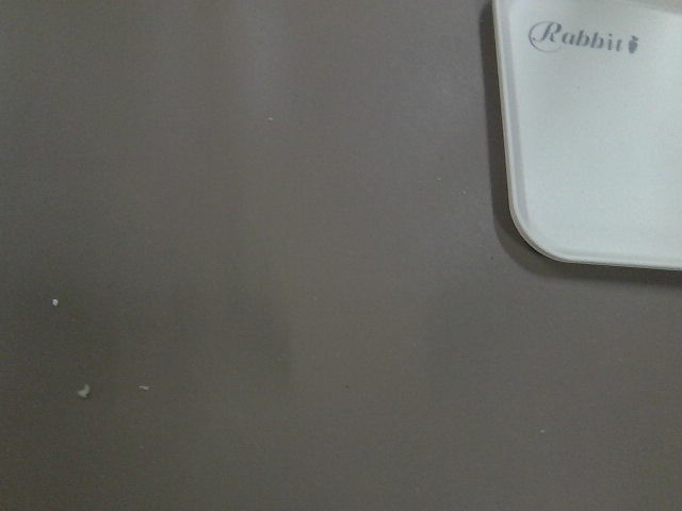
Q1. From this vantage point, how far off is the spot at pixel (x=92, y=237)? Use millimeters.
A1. 291 mm

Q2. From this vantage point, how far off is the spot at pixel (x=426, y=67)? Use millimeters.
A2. 349 mm

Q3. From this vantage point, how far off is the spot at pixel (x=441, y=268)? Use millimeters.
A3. 297 mm

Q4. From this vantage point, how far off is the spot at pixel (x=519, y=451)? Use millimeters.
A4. 263 mm

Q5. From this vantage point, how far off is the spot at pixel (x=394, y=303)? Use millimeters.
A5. 288 mm

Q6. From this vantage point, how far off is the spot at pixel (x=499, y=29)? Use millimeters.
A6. 360 mm

